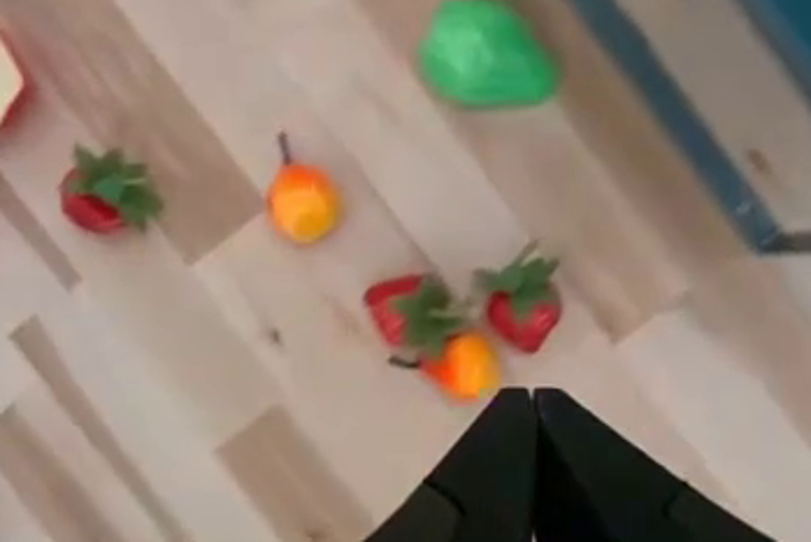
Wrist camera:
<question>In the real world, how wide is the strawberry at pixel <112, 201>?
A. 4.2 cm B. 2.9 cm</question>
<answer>A</answer>
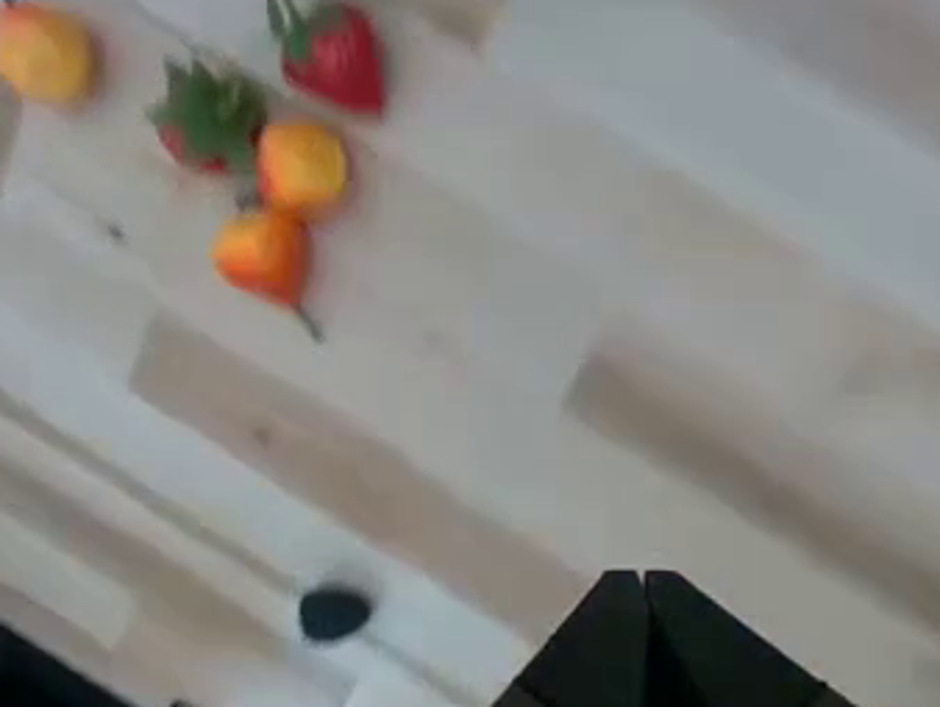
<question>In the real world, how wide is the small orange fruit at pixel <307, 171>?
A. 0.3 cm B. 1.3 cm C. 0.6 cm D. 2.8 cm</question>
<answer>D</answer>
